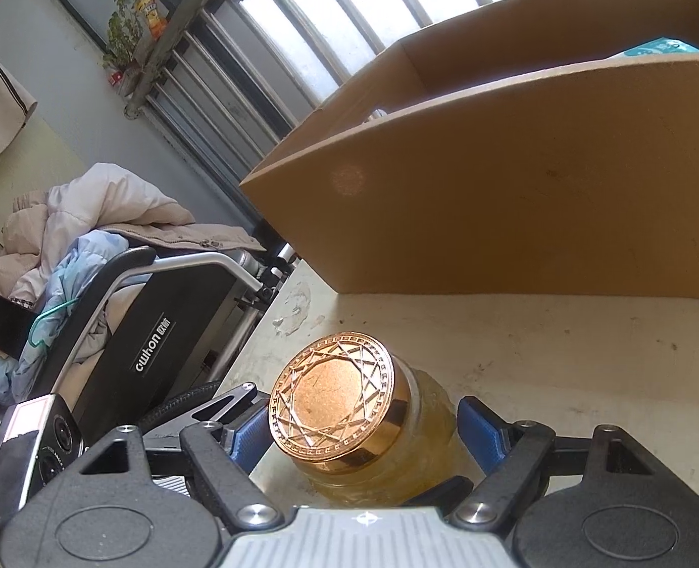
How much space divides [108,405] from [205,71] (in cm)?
89.8

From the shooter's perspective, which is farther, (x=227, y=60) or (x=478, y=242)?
(x=227, y=60)

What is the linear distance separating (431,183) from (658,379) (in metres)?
0.125

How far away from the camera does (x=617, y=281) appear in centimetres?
13.7

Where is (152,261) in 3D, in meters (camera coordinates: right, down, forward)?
(-0.257, -0.034, 0.444)

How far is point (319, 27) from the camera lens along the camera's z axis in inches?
24.92

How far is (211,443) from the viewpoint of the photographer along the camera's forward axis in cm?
8.0

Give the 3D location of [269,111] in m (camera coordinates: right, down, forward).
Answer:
(-0.213, -0.457, 0.906)

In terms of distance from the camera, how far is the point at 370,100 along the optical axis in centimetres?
30.9

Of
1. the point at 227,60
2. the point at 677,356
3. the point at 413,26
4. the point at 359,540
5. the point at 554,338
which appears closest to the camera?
the point at 359,540

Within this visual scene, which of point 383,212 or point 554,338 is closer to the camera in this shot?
point 554,338

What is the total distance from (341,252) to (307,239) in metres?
0.023

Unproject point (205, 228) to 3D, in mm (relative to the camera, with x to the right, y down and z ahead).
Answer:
(-297, -119, 736)

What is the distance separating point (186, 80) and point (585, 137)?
3.881ft

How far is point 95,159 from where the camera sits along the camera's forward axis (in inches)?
46.30

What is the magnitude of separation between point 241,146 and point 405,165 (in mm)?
1097

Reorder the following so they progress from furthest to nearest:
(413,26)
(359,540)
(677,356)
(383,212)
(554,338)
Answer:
(413,26) > (383,212) > (554,338) > (677,356) > (359,540)

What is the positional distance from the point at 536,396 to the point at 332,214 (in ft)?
0.449

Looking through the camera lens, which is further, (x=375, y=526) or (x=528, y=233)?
(x=528, y=233)

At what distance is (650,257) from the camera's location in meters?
0.117

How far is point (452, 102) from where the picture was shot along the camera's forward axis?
0.383 feet

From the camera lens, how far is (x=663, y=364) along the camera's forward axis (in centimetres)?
11.0

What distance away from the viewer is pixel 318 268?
25.8 centimetres
